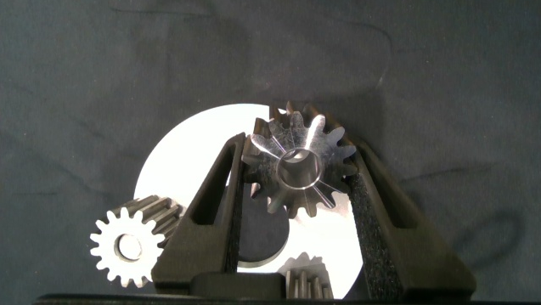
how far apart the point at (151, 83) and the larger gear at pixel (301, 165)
About 4.4 inches.

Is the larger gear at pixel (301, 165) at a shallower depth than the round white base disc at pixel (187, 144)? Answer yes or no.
Yes.

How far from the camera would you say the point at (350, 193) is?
About 4.3 inches.

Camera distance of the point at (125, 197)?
About 6.7 inches.

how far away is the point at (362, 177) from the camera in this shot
About 3.7 inches.

